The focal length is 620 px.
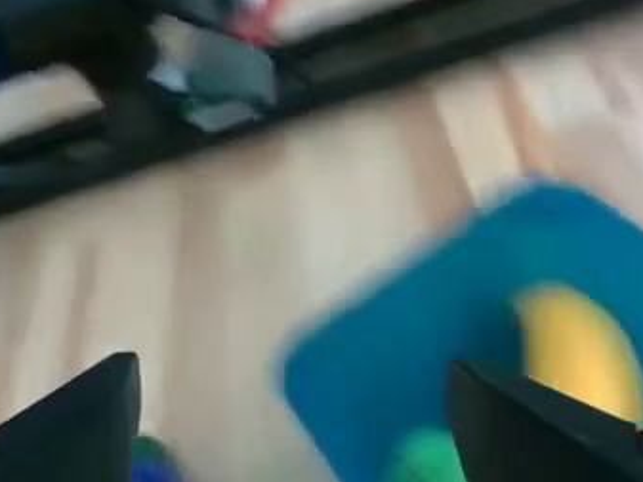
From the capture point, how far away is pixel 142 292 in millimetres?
348

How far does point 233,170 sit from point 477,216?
0.195 m

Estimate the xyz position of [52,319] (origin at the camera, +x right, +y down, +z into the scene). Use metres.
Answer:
(-0.161, 0.046, 0.355)

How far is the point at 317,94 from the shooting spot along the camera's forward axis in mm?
389

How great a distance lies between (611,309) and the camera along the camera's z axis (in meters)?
0.245

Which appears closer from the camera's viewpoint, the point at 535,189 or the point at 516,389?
the point at 516,389

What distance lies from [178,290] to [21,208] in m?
0.165

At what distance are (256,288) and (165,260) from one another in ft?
0.221

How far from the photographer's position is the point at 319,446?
0.202 meters

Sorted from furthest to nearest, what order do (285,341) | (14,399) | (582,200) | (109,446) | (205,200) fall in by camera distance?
(205,200) > (14,399) > (285,341) > (582,200) > (109,446)

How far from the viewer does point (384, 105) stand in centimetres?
38.8

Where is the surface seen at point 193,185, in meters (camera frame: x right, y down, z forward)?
(-0.082, -0.035, 0.393)

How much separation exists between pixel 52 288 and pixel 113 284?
0.046 metres

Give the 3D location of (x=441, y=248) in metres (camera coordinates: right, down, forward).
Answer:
(0.043, 0.003, 0.233)

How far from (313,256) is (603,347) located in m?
0.151

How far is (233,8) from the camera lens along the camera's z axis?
428 mm

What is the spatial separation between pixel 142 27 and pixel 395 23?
163mm

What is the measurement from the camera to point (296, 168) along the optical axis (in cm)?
37.6

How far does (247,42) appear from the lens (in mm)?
404

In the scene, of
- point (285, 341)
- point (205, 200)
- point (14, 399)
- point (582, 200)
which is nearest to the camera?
point (582, 200)

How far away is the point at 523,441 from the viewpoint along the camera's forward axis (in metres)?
0.085

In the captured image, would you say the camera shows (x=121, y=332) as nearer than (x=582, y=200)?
No

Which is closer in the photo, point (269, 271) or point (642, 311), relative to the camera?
point (642, 311)
